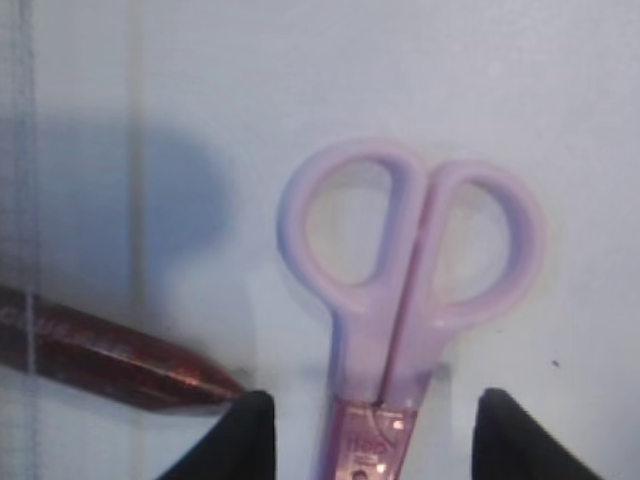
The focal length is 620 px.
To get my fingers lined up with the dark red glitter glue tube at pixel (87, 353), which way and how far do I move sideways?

left: 2.1in

